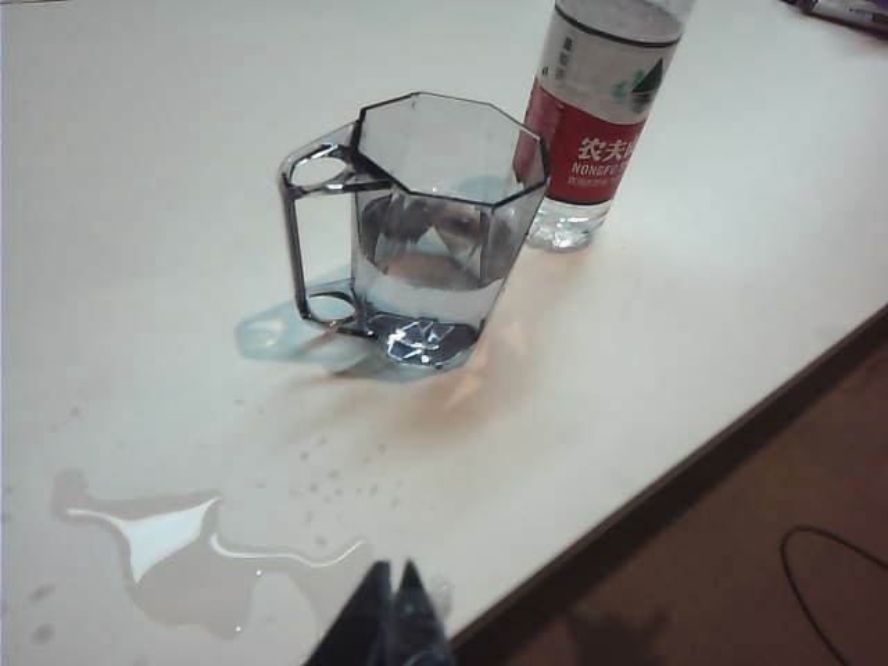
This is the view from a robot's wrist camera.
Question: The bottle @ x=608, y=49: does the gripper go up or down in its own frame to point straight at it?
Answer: It's up in the gripper's frame.

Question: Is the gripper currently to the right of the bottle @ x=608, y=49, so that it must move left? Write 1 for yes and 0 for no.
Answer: 0

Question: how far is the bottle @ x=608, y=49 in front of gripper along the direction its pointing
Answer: 26.7 cm or so.

